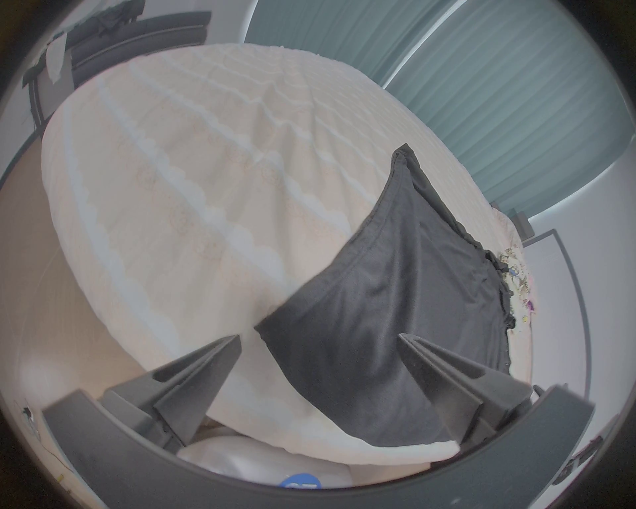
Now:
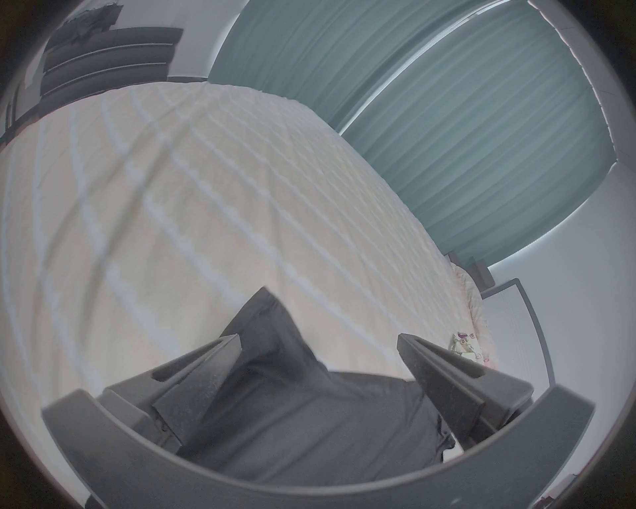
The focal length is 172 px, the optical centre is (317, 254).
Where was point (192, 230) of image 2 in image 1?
[347, 118]
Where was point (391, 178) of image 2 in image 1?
[433, 129]
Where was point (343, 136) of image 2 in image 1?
[384, 93]
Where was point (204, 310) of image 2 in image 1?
[370, 148]
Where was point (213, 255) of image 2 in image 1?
[362, 131]
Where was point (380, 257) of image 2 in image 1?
[440, 169]
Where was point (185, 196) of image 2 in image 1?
[333, 104]
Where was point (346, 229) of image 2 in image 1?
[416, 146]
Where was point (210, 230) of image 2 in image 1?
[355, 121]
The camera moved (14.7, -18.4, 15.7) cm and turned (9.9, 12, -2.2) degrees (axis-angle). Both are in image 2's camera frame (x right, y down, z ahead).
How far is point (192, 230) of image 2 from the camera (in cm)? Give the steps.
Match in image 1: (347, 118)
Lens distortion: too large to triangulate
Depth by eye ≈ 17.0 cm
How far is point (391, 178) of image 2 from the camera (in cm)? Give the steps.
Match in image 1: (433, 129)
Lens distortion: too large to triangulate
Depth by eye ≈ 122.1 cm
